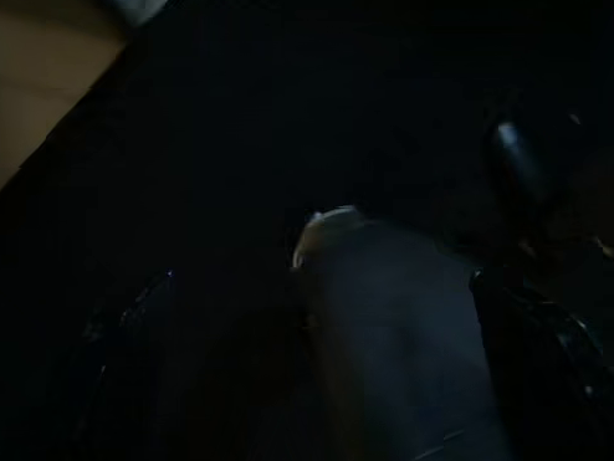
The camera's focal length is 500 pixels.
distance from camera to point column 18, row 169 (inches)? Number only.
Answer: 22.4
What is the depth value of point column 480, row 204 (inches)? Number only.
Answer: 24.0
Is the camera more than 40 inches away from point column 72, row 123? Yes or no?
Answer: No
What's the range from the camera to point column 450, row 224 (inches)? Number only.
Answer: 24.0
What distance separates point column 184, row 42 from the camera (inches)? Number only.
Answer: 21.9
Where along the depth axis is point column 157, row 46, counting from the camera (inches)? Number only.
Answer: 21.8
